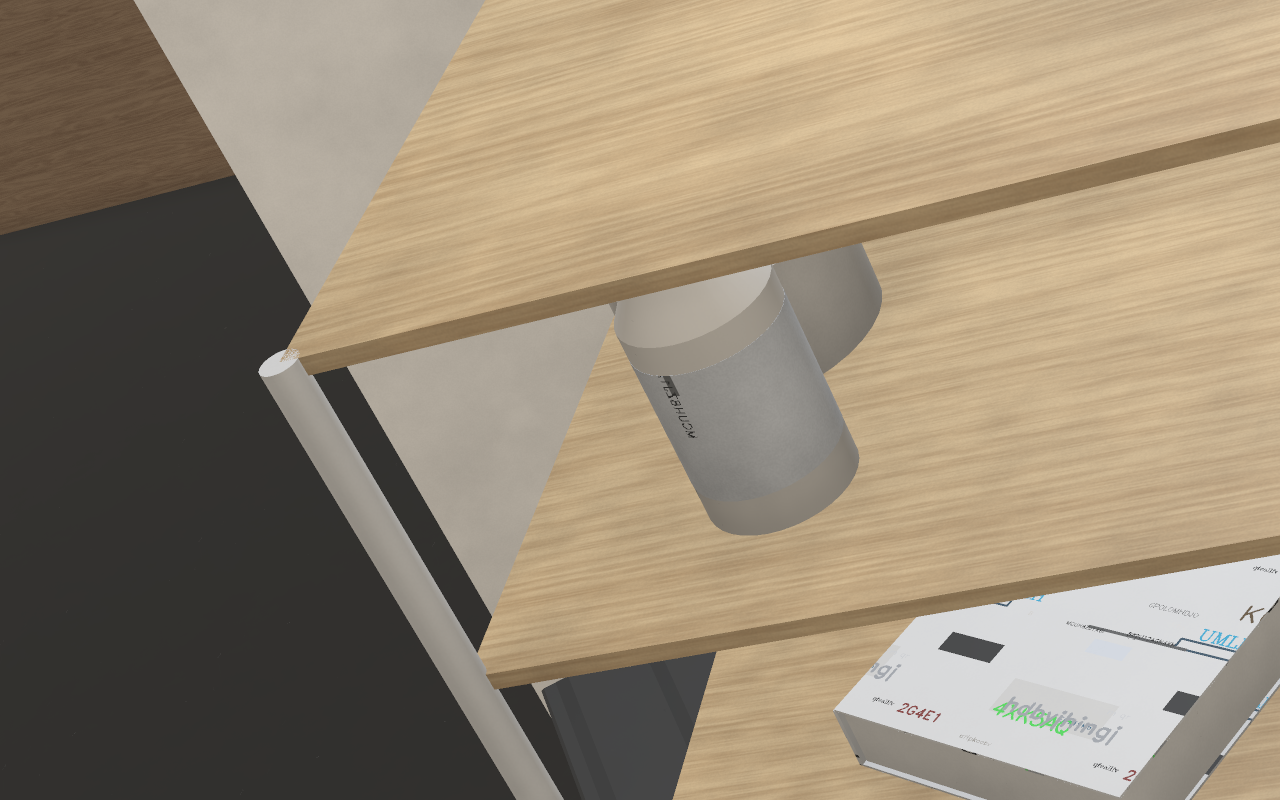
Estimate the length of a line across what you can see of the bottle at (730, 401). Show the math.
Real span ≈ 5.4 cm
Edge pixels: (666, 432), (816, 362)
Apparent span = √((816 − 666)² + (432 − 362)²) = 166 px
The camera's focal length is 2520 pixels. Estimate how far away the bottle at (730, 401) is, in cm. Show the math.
Depth = focal length × real span ÷ apparent span = 2520 × 5.4 ÷ 166 = 82.0 cm
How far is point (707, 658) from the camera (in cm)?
125.8
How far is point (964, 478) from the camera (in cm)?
80.7
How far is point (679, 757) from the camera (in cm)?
120.3
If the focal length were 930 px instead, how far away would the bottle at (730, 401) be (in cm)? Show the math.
Depth = focal length × real span ÷ apparent span = 930 × 5.4 ÷ 166 = 30.3 cm
